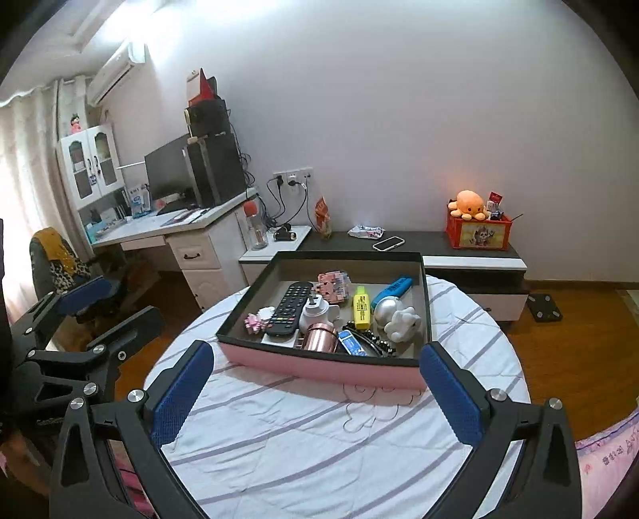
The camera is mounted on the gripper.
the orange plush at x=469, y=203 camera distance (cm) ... 95.5
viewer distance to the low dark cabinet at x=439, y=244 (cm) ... 114.3
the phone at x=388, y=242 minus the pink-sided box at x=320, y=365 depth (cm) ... 94.3
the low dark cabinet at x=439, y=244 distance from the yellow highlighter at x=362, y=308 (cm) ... 98.8
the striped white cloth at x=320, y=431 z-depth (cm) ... 23.4
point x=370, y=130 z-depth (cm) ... 108.1
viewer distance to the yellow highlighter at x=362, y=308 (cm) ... 36.3
